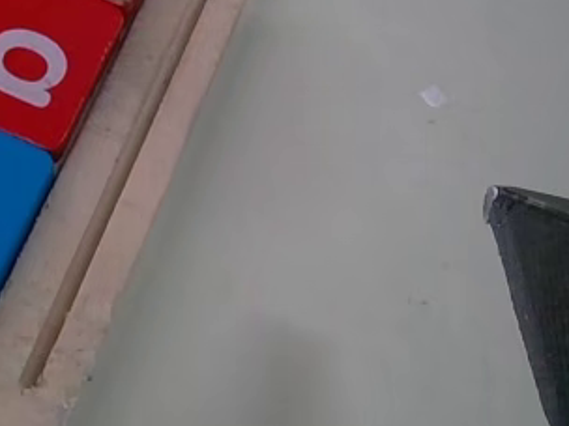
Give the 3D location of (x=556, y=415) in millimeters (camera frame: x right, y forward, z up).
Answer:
(31, 93, -23)

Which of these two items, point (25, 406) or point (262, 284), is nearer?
point (25, 406)

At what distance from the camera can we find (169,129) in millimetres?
134

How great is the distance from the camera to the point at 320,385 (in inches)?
5.29

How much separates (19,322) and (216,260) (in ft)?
0.119

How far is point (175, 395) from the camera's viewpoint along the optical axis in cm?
12.5

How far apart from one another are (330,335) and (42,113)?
0.065m

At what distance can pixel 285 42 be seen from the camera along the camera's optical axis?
0.151m

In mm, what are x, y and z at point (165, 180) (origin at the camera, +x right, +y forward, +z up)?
(-21, 131, 6)

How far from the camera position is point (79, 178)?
0.127m

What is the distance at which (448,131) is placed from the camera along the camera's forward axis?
157 millimetres

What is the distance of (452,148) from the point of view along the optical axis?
0.512 feet

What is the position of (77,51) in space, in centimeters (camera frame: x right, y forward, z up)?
(-3.7, 12.8, 2.9)

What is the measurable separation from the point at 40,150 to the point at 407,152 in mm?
73

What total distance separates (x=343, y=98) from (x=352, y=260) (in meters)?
0.033

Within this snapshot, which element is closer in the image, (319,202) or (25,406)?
(25,406)

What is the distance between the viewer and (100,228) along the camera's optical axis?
0.125 meters

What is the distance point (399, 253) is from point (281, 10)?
5.5 cm

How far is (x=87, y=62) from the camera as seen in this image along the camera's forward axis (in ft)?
0.421

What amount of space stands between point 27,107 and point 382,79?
2.88 inches
